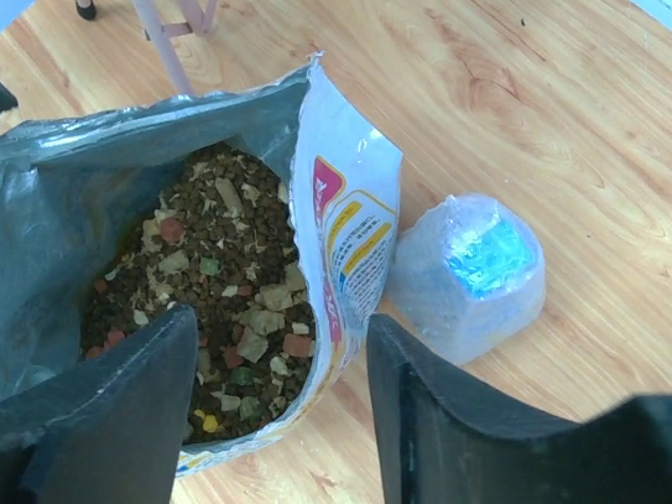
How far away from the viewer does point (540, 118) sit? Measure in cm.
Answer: 49.5 centimeters
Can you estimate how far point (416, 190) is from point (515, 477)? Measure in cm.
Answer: 45.3 centimeters
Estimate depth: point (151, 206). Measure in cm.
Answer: 38.0 centimeters
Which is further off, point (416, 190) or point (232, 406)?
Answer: point (416, 190)
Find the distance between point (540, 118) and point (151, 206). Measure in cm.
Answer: 35.1 centimeters
